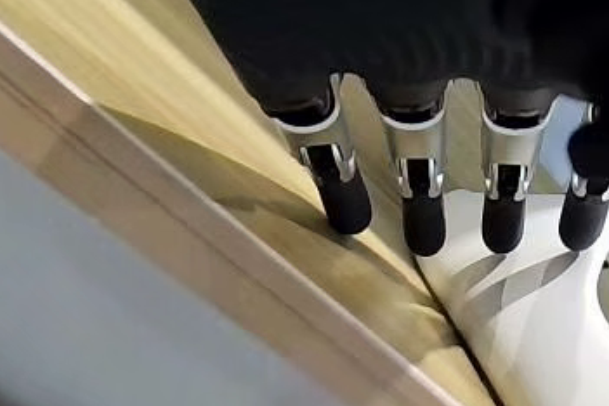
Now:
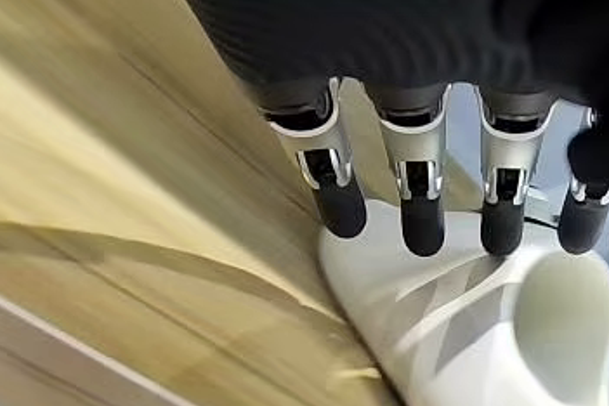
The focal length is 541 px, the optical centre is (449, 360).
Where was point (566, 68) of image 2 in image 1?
on the gripper
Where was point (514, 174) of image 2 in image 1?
on the gripper
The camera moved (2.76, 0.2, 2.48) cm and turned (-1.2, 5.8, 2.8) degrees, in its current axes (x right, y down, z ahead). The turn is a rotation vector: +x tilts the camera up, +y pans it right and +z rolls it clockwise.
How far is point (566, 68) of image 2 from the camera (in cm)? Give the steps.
Same point in image 1: it moves with the camera, so can't triangulate
Depth by eye: about 6.0 cm
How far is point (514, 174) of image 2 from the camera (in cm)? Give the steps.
Same point in image 1: it moves with the camera, so can't triangulate
Depth by eye: about 14.7 cm
